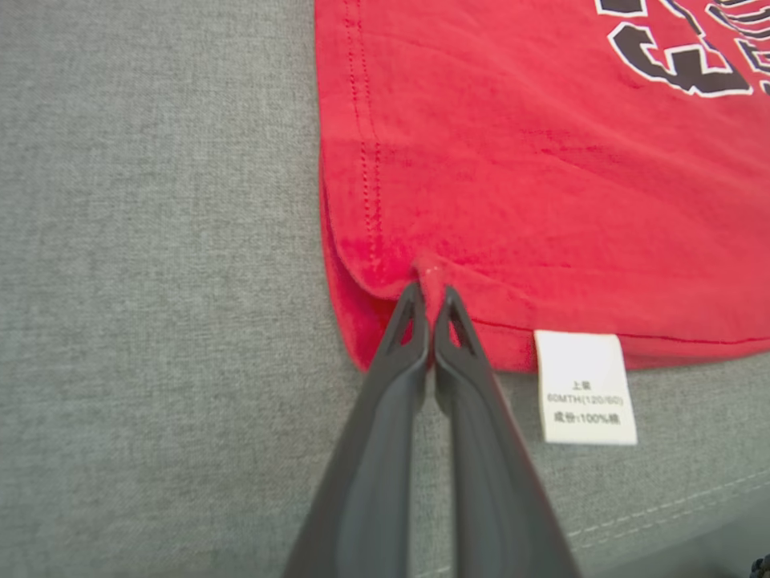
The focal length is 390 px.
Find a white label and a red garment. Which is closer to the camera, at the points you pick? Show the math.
White label: at (586, 410), depth ~ 11.0 cm
Red garment: at (633, 165), depth ~ 15.8 cm
Compare the depths: 11.0 < 15.8
Closer to the camera: white label
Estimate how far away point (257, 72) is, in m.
0.139
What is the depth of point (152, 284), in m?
0.108
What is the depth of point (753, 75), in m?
0.204
